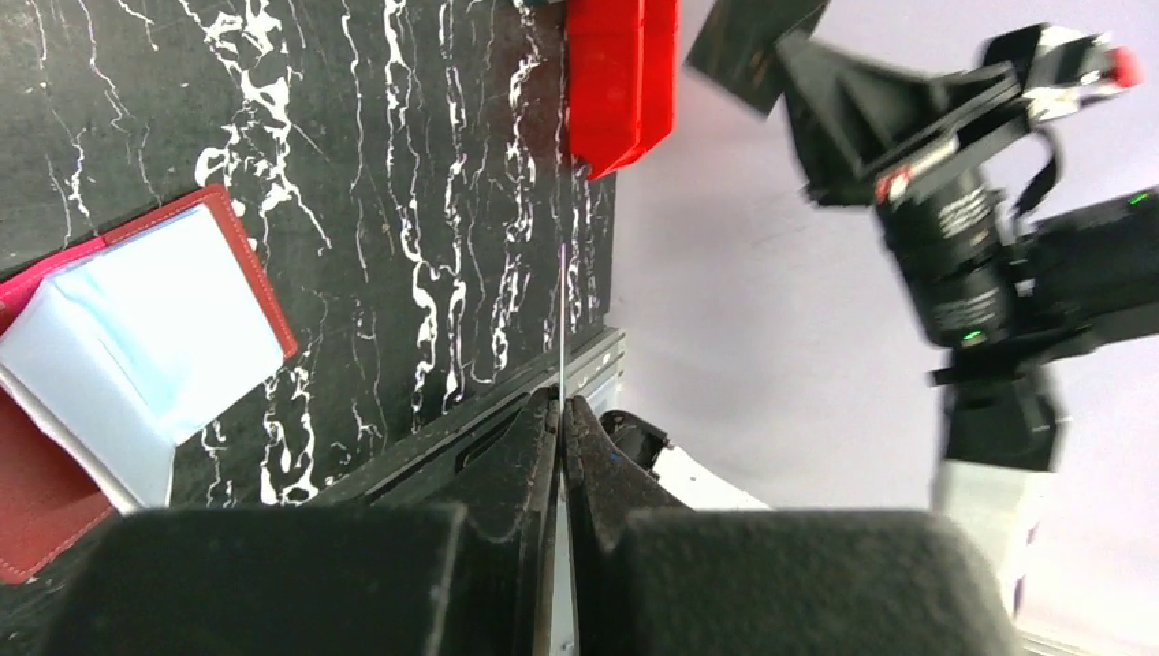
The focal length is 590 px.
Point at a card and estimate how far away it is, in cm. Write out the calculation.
Pixel: (137, 342)
Edge pixels: (91, 241), (183, 441)
Size in pixels = sqrt((183 - 91)^2 + (441 - 241)^2) = 220 px
True size ≈ 10.0 cm
Depth = focal length * true size / size in pixels = 590 * 10.0 / 220 = 26.8 cm
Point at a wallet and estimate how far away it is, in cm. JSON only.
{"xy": [40, 513], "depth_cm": 23.6}
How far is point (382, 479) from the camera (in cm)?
43.9
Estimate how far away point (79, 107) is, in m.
0.232
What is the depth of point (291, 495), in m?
0.363
